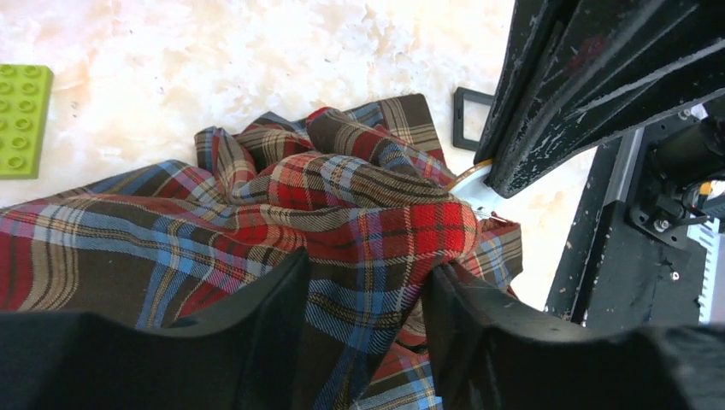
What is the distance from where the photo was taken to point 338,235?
147 millimetres

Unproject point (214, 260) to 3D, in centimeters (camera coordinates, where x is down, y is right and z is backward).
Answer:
(2.6, -7.4, -17.7)

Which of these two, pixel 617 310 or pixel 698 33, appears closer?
pixel 698 33

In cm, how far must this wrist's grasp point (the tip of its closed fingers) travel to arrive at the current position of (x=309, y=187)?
4.0

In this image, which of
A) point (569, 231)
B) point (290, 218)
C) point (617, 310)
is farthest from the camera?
point (569, 231)

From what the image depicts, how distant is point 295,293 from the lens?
0.365ft

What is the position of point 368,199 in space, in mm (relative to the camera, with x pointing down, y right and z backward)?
(-2, 0, -137)

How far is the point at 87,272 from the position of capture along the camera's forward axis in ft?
0.591

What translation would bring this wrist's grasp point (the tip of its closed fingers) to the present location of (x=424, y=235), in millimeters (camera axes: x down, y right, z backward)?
(-9, 18, 28)

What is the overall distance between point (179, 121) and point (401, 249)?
0.277m

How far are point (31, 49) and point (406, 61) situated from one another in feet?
1.111

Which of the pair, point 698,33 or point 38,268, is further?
point 38,268

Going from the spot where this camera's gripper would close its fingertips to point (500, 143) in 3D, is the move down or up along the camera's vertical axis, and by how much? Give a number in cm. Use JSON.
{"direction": "up", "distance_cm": 4.0}

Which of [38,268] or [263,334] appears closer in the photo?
[263,334]

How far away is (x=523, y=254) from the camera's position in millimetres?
353

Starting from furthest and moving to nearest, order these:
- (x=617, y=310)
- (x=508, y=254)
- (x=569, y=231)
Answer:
(x=569, y=231), (x=617, y=310), (x=508, y=254)

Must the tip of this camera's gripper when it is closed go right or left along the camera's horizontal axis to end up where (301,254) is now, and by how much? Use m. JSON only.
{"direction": "left", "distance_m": 0.024}

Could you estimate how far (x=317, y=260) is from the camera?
15.6 centimetres

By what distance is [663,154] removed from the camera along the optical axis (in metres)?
0.398

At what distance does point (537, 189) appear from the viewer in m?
0.383

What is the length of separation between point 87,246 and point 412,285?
0.535ft

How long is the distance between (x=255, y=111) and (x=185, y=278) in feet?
0.657

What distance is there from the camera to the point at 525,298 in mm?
338

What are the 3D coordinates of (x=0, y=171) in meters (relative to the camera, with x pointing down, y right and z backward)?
(-0.025, -0.268, -0.266)

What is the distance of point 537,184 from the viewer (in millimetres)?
385

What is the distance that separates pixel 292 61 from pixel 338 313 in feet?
0.977

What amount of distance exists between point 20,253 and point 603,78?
249 mm
